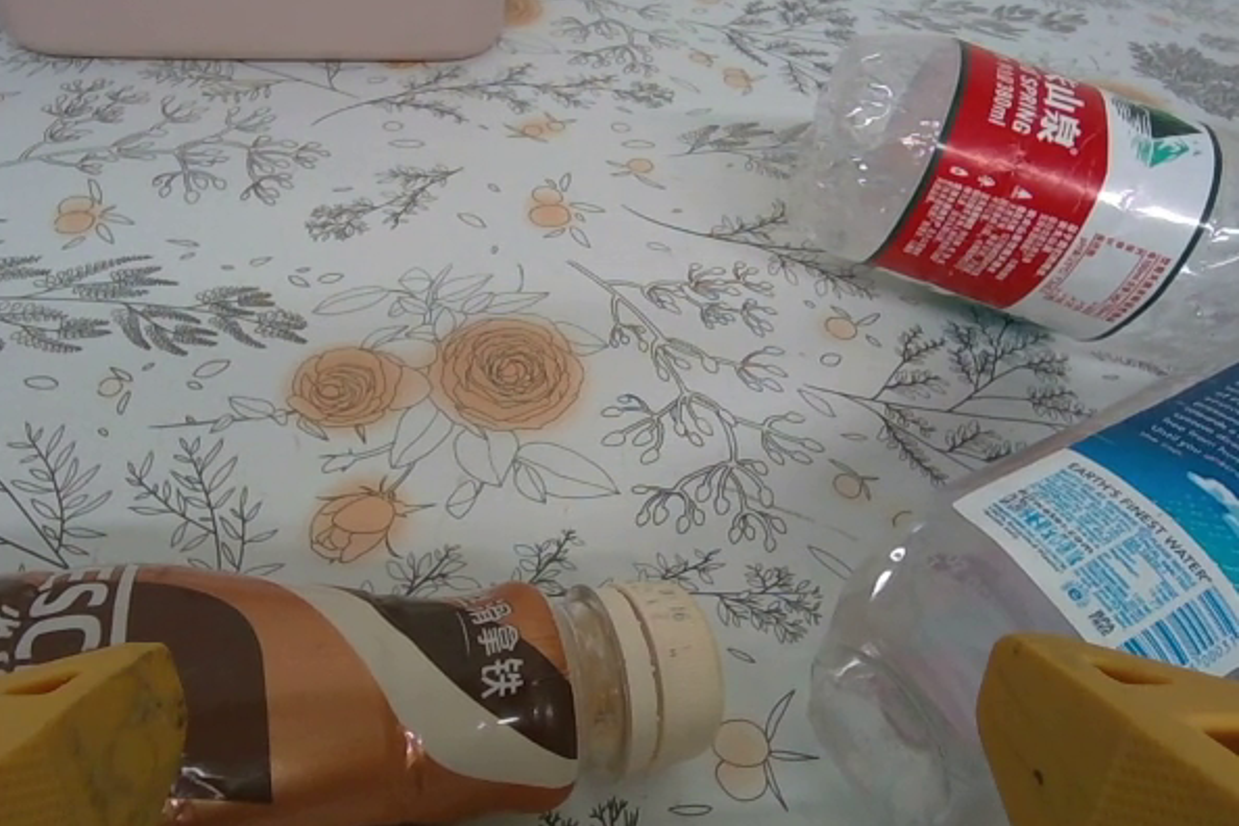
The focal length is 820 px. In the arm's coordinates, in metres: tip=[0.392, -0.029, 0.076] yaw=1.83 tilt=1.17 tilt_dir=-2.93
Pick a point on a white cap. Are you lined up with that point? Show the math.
White cap: pixel (670, 656)
Where the gripper would land if it went straight down: (554, 784)
Offset right in the picture ≈ 0.018 m
Offset up in the picture ≈ 0.019 m
Picture right, in the arm's axes = (cos(yaw), sin(yaw)) = (cos(1.83), sin(1.83)) = (-0.256, 0.967)
Picture up, in the arm's axes = (-sin(yaw), cos(yaw)) = (-0.967, -0.256)
Move = offset right × picture right + offset up × picture up = 0.018 × (-0.256, 0.967) + 0.019 × (-0.967, -0.256) = (-0.023, 0.013) m
Goal = tip + move = (0.392, -0.029) + (-0.023, 0.013) = (0.369, -0.016) m
Length of the move = √((-0.023)² + 0.013²) = 0.026 m
Lined up (within 0.02 m)? 0.026 ≥ 0.02, so no
